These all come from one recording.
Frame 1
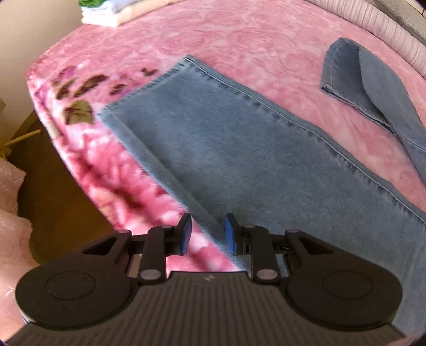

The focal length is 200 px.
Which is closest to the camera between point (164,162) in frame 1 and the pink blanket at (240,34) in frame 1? point (164,162) in frame 1
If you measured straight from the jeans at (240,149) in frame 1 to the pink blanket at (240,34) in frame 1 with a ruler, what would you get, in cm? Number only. 26.9
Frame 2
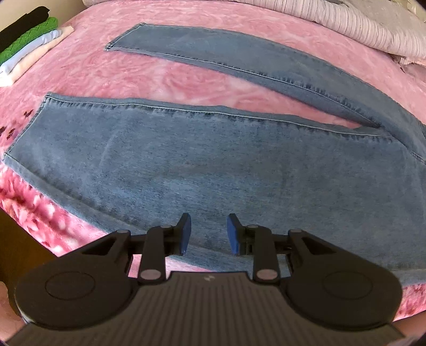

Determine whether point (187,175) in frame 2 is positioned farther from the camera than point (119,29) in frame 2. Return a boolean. False
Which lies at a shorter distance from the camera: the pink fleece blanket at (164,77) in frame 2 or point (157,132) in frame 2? point (157,132) in frame 2
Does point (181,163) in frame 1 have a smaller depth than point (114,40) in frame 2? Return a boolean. True
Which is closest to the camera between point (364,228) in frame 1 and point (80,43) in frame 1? point (364,228) in frame 1
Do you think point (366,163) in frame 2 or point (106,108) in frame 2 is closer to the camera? point (366,163) in frame 2
